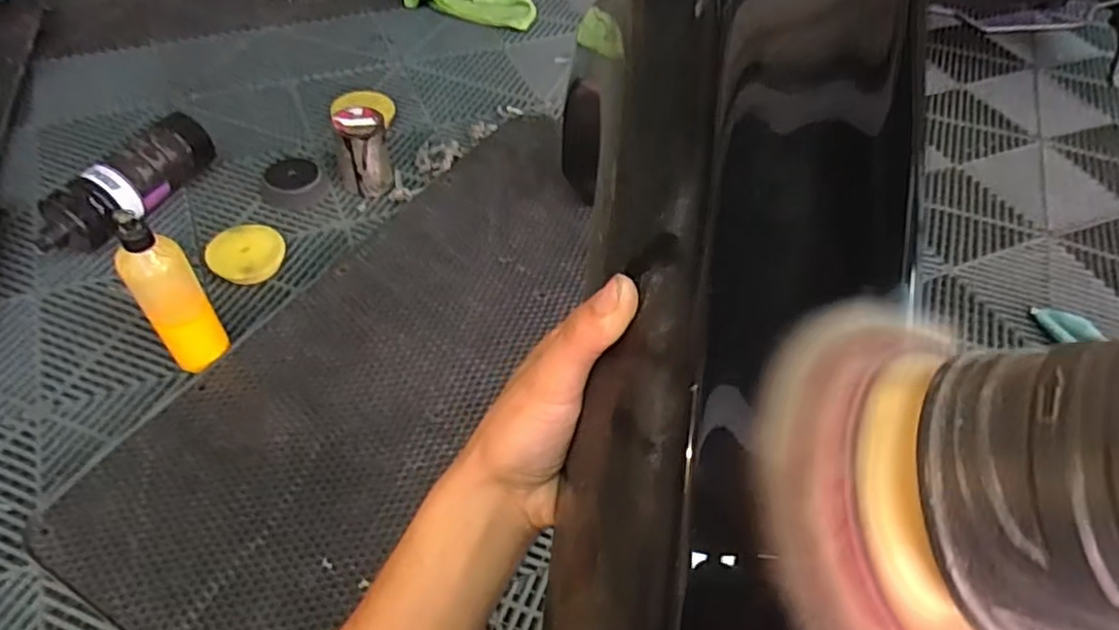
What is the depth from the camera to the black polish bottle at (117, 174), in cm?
94.3
